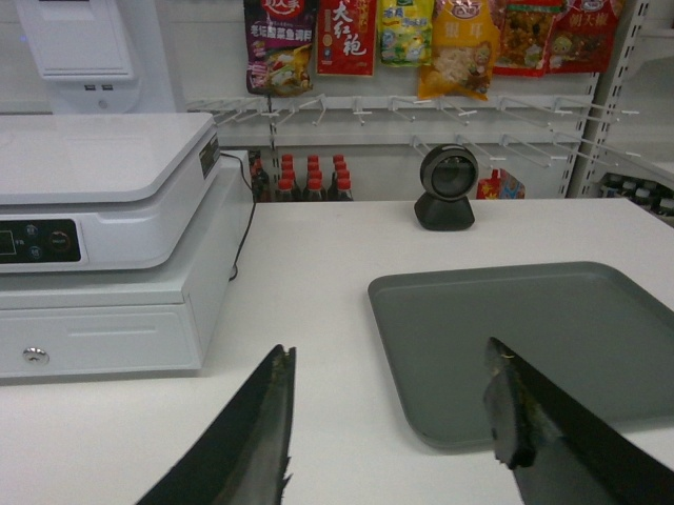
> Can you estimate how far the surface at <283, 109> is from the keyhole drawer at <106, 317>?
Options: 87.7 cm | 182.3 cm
87.7 cm
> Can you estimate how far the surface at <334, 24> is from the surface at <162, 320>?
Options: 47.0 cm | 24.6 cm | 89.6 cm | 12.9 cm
89.6 cm
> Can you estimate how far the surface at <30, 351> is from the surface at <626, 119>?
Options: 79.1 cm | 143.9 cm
143.9 cm
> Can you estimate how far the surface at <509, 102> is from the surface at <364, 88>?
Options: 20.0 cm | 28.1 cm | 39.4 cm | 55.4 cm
39.4 cm
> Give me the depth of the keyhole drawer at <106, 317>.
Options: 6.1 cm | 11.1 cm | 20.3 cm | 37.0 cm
37.0 cm
